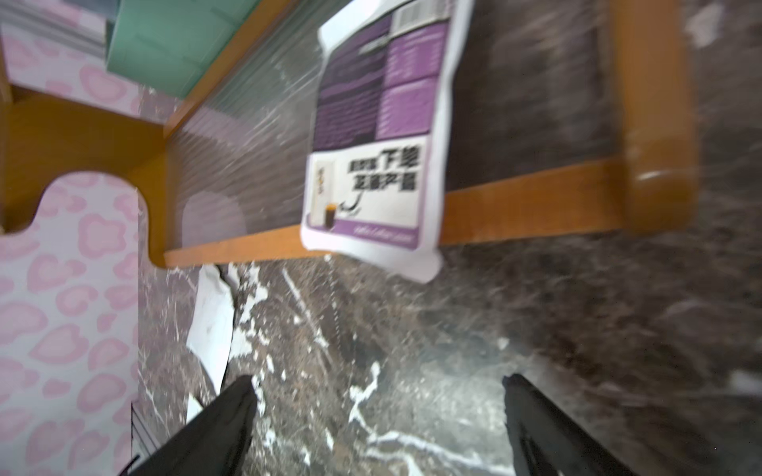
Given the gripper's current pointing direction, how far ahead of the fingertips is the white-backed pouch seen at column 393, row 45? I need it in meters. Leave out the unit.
0.075

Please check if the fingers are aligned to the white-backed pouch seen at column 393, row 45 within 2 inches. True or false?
False.

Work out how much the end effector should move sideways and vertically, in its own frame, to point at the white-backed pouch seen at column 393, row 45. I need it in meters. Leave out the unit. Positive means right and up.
0.005, 0.106

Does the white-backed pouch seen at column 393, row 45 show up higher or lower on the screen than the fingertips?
Higher.

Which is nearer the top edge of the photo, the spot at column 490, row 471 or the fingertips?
The fingertips.

